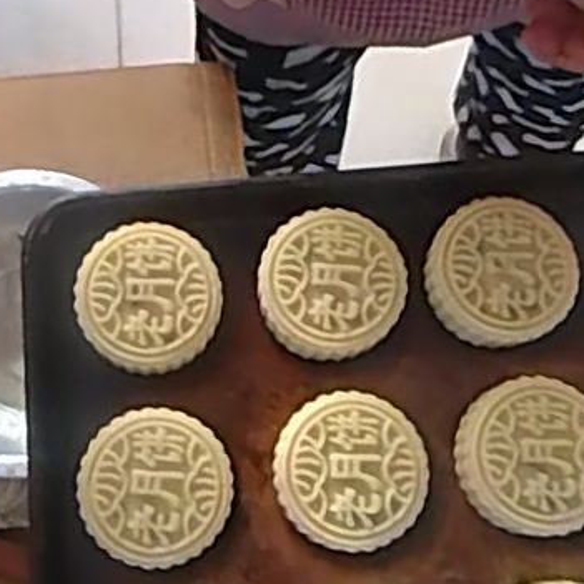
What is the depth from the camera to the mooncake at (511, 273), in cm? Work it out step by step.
Edge pixels: (423, 273), (581, 273)
Real size across the view ≈ 7.8 cm
Size in pixels = 581 − 423 = 158 px
Focal length ≈ 970 px
Depth = focal length × real size / size in pixels = 970 × 7.8 / 158 = 47.9 cm
